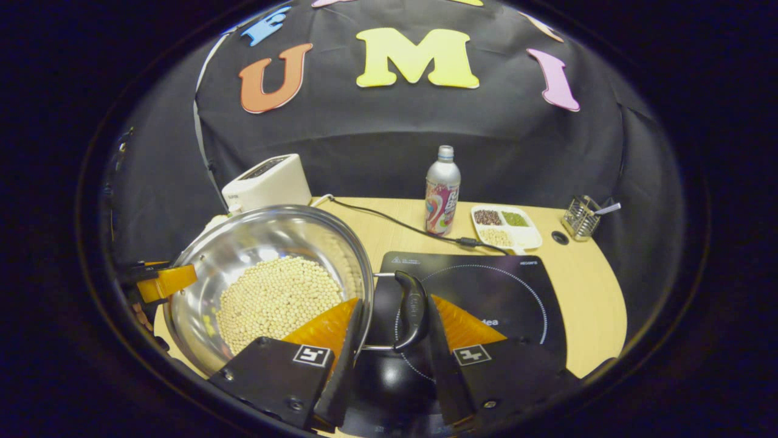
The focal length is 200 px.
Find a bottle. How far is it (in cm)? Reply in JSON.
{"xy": [442, 191], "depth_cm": 34.4}
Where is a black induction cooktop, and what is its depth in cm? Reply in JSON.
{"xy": [486, 292], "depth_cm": 22.5}
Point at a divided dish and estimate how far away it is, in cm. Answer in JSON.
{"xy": [506, 220], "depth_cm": 41.5}
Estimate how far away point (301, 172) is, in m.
0.49
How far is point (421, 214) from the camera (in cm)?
48.7
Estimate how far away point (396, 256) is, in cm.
30.2
